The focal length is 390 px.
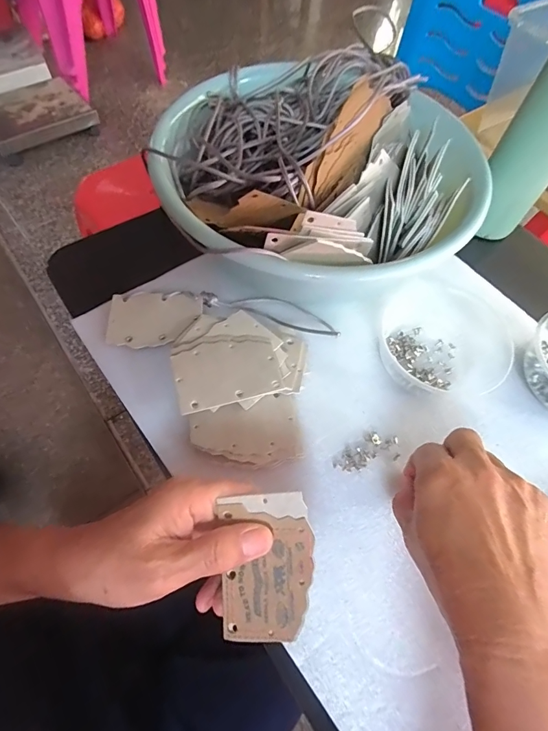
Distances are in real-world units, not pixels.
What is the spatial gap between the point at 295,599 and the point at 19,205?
172.3 centimetres

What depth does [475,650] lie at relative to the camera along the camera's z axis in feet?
0.590

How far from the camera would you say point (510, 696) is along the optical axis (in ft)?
0.545

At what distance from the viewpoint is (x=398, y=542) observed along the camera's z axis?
291 millimetres

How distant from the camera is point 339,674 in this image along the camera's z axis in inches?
9.89

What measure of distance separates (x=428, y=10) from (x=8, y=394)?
4.659 feet

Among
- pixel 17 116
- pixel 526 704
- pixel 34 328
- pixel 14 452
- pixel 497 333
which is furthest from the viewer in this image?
pixel 17 116

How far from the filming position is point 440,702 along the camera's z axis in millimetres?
247

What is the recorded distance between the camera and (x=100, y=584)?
0.214 meters

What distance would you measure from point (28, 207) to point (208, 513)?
1.633 m

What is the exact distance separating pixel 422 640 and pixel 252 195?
0.328m

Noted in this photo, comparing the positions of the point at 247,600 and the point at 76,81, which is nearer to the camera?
the point at 247,600

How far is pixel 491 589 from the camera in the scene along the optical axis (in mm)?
190

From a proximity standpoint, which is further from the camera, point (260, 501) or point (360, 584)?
point (360, 584)

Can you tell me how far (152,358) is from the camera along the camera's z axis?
1.122 ft

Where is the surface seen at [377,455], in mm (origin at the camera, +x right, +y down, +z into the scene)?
(85, 74, 318)

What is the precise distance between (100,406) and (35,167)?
3.637 feet

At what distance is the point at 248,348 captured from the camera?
0.329 metres

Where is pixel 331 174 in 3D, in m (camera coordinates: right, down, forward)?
(0.051, -0.169, 0.343)

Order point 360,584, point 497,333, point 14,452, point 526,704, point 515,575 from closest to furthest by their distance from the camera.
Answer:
point 526,704 → point 515,575 → point 360,584 → point 497,333 → point 14,452

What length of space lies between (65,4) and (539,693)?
229.0cm

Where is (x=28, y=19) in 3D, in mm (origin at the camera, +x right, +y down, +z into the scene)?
(-1247, -1753, 1969)
